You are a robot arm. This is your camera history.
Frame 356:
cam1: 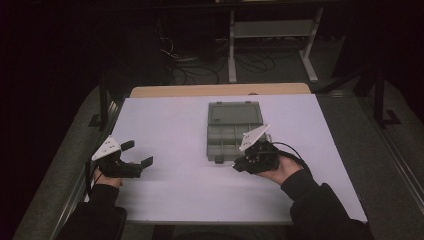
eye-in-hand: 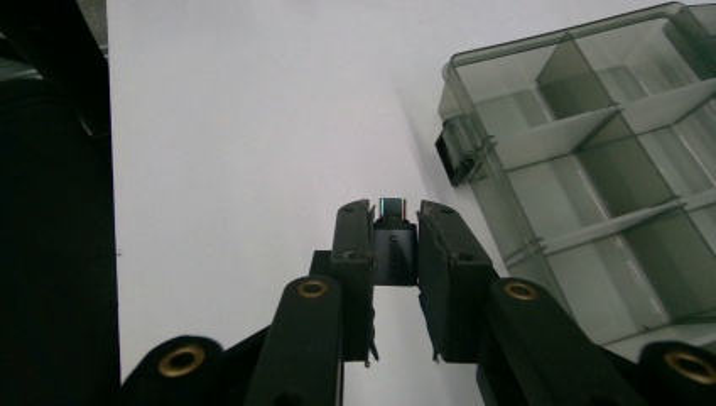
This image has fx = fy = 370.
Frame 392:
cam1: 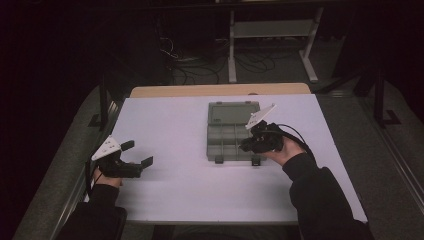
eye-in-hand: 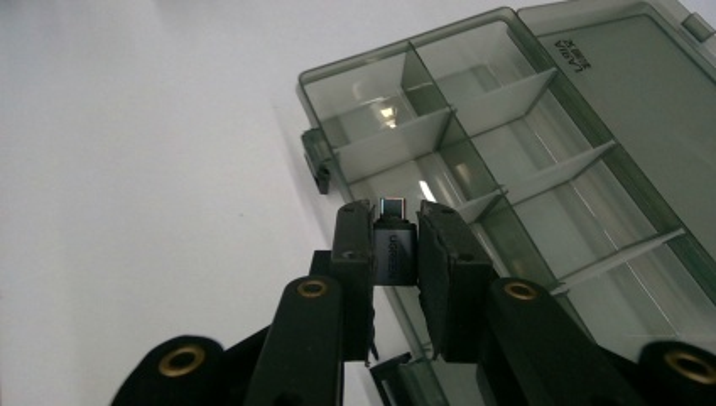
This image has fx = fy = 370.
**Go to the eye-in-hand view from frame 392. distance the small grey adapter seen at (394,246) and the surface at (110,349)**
17.1 cm

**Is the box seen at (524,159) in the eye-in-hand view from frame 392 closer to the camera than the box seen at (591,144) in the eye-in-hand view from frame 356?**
nope

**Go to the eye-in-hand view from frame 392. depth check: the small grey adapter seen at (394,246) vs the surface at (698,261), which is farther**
the surface at (698,261)

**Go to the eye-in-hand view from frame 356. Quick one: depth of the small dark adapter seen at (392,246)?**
9.5 cm

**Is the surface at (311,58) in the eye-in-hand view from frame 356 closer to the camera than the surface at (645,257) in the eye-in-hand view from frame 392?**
nope

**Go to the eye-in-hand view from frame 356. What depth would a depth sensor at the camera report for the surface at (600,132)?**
17.9 cm

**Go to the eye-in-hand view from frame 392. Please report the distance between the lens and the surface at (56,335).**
18.4 cm

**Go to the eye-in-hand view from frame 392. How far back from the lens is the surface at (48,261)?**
19.8 cm

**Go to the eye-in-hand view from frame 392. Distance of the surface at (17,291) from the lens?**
19.2 cm

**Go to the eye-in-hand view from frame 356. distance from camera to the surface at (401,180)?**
20.1 cm

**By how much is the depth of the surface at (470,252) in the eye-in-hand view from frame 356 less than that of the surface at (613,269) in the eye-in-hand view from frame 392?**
11.9 cm

